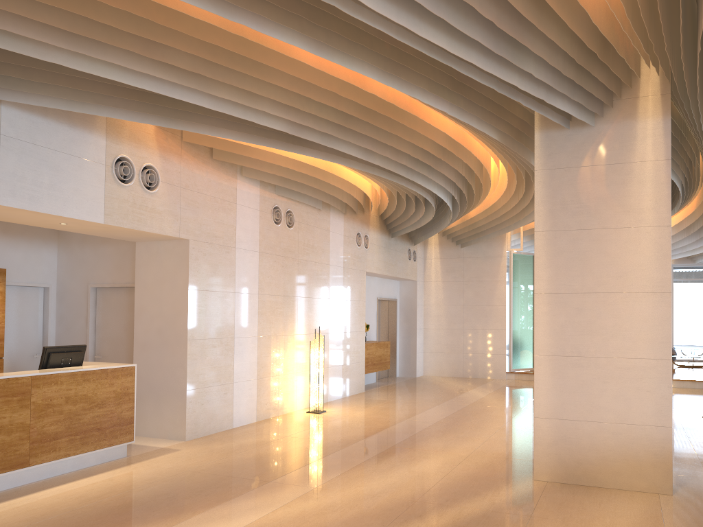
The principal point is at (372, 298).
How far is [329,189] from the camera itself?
34.8ft

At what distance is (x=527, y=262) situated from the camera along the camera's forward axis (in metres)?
16.5

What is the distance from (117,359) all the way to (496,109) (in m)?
6.17

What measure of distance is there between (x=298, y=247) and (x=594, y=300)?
5779 millimetres

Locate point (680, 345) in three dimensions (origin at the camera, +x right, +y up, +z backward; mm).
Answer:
(10637, -1623, -21067)

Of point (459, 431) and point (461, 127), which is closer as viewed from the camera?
point (461, 127)

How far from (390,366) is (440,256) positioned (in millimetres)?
3296

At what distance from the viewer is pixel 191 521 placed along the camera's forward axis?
4778 millimetres

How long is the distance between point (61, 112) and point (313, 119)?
2514 mm

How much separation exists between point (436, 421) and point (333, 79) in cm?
552

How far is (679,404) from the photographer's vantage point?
1162 cm

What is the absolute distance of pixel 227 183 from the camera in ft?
28.3

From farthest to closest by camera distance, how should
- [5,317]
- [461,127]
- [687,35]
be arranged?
[5,317]
[461,127]
[687,35]

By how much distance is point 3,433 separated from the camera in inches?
217

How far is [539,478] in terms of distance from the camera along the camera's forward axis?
6.08m

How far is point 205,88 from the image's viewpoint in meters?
5.35

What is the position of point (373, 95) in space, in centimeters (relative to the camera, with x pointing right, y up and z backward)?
(1, 217, -650)

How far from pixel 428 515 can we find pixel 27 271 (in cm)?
681

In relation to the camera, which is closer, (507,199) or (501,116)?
(501,116)

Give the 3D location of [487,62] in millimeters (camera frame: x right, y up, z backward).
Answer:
(872, 1796, -4635)

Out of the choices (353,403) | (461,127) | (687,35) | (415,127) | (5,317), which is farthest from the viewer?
(353,403)

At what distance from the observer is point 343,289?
39.9 ft

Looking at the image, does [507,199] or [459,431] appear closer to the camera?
[459,431]
